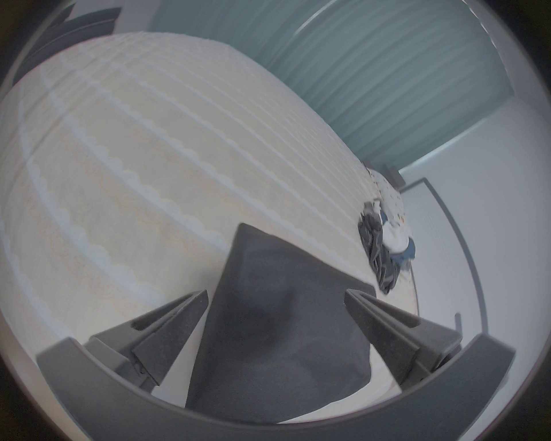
Estimate the camera's range to the spot at (320, 199).
=> 33.2 cm
Which one's nearer, the spot at (172, 125) or the spot at (411, 225)?
=> the spot at (172, 125)
Which one's further back, the spot at (387, 278) or the spot at (142, 176)?
=> the spot at (387, 278)
Which of the spot at (368, 128) or the spot at (314, 309) is the shorter distance from the camera?
=> the spot at (314, 309)
If you stretched a string from the spot at (172, 125) straight to the spot at (387, 278), how long would it be?
=> 60.2 cm
Measure the straight-line distance from the spot at (142, 176) to the spot at (368, 128).
=> 168.3 cm
